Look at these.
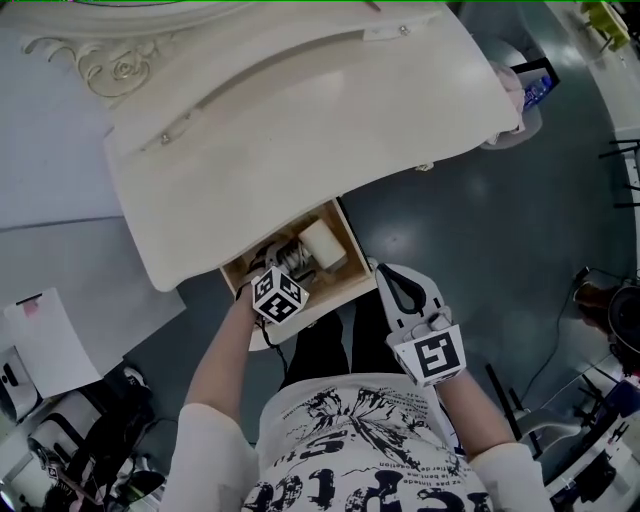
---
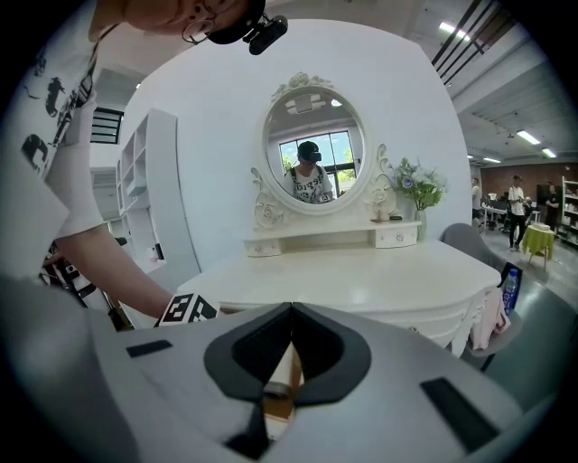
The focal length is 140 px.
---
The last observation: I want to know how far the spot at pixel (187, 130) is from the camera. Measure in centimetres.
71.8 cm.
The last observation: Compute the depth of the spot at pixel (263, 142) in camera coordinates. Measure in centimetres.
57.4 cm.
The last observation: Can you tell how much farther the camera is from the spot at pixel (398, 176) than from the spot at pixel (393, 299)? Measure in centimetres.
18.8 cm.
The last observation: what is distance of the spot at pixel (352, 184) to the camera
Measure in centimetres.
54.3 cm.
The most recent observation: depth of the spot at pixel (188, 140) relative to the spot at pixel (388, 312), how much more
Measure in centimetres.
53.0 cm.
